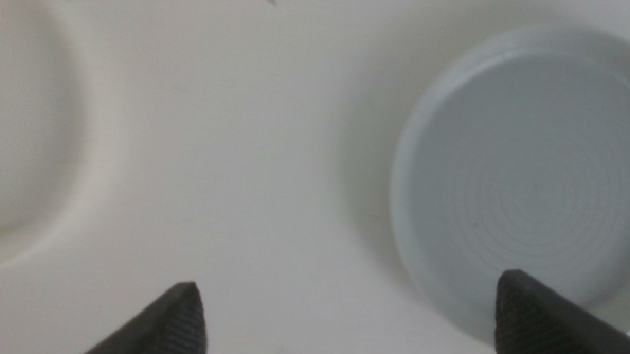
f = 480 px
- Which way, and how far, should the hand shift sideways to be centered on the white bowl at <33, 137>?
- 175 millimeters left
- how far in front of the tool tip is the white bowl at <33, 137>, along the approach
- 165 millimeters
